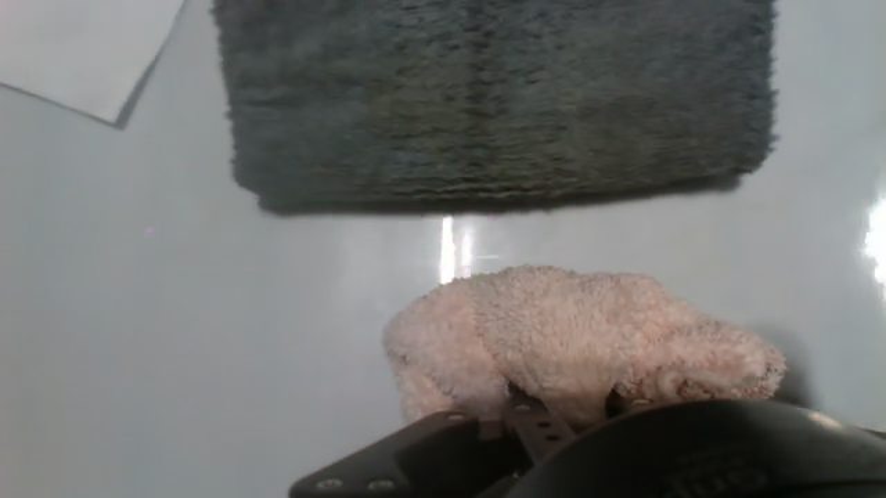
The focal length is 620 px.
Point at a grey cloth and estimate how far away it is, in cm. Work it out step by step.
Position in the image: (417, 103)
Opposite edges: (230, 105), (773, 105)
Size in pixels = 773 - 230 = 543 px
Physical size ~ 18.5 cm
Depth = focal length * physical size / size in pixels = 620 * 18.5 / 543 = 21.1 cm
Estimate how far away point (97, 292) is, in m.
0.248
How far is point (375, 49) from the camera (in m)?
0.211
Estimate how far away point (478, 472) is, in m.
0.128
